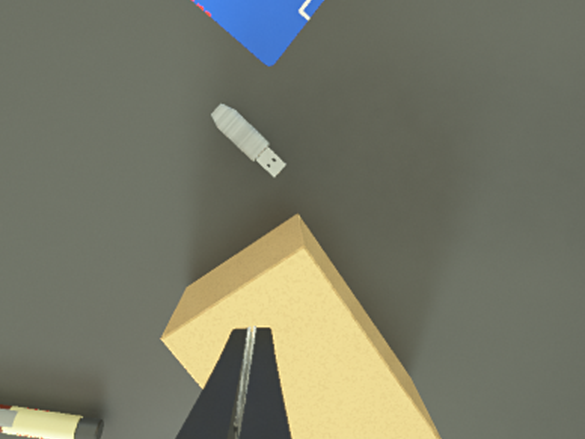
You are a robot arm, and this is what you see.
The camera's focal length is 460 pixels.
line length the box @ column 317, row 364 to the marker @ column 3, row 418: 17.6 cm.
which farther the box @ column 317, row 364 vs the surface at column 21, row 159: The surface at column 21, row 159.
camera range to the marker @ column 3, row 418: 23.7 cm.
